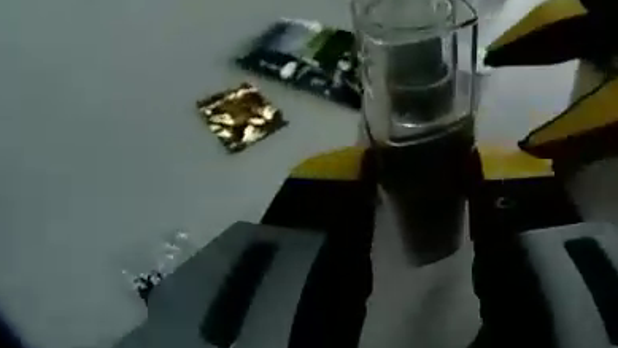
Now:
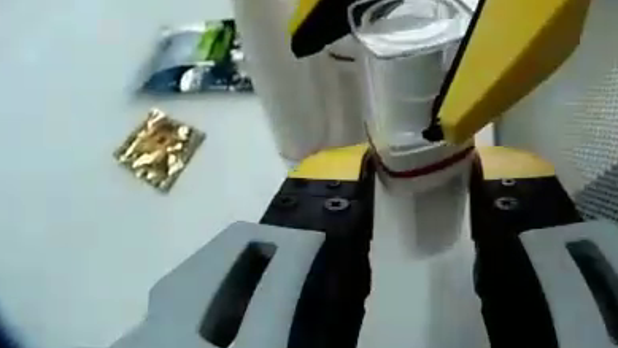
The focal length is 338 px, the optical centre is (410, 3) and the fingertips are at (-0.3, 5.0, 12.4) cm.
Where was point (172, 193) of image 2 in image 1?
[239, 156]
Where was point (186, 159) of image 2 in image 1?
[264, 135]
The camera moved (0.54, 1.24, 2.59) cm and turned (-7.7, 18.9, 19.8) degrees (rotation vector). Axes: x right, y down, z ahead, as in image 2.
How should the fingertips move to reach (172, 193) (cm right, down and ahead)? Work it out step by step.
Match in image 1: (239, 156)
Lens distortion: too large to triangulate
Depth by eye: about 15.7 cm
Right of the camera: about -16.0 cm
Down from the camera: about 12.7 cm
From the fingertips = (right, down, depth) - fingertips = (-16.0, 12.7, 15.7) - (-0.3, 5.0, 12.4) = (-15.7, 7.7, 3.3) cm
Between the fingers? no
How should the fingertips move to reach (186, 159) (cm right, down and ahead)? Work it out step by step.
Match in image 1: (264, 135)
Lens distortion: too large to triangulate
Depth by eye: about 18.3 cm
Right of the camera: about -16.0 cm
Down from the camera: about 11.2 cm
From the fingertips = (right, down, depth) - fingertips = (-16.0, 11.2, 18.3) - (-0.3, 5.0, 12.4) = (-15.7, 6.2, 5.9) cm
Between the fingers? no
